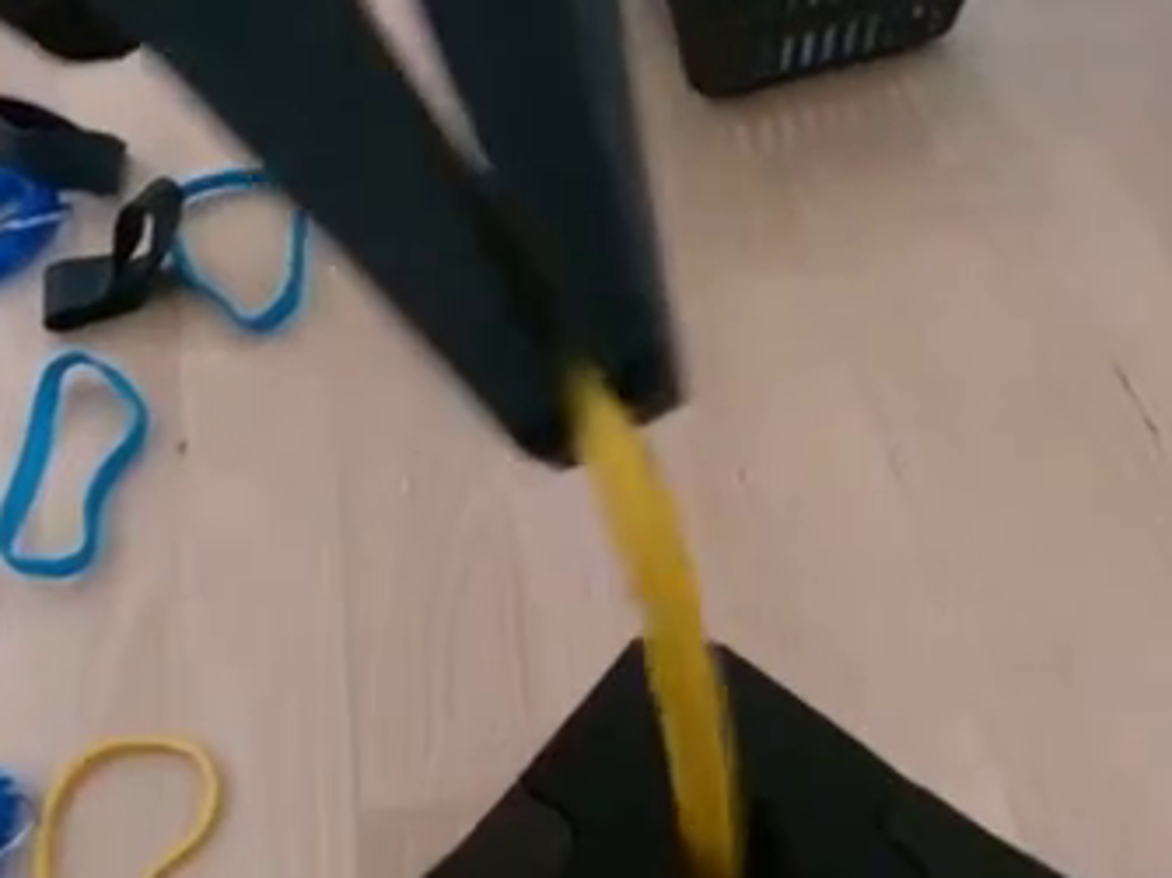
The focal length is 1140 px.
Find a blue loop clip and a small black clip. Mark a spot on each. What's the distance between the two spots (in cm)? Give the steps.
Blue loop clip: at (40, 568), depth: about 30.3 cm
Small black clip: at (103, 288), depth: about 34.7 cm
Difference across the image: about 8.3 cm
Depth difference = 34.7 - 30.3 = 4.4 cm
Distance = sqrt(difference across the image^2 + depth difference^2) = sqrt(8.3^2 + 4.4^2) = 9.4 cm
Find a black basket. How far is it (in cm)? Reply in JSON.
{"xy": [809, 12], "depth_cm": 34.0}
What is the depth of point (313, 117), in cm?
6.9
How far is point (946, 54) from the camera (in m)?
0.37
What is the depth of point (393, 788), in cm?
26.3
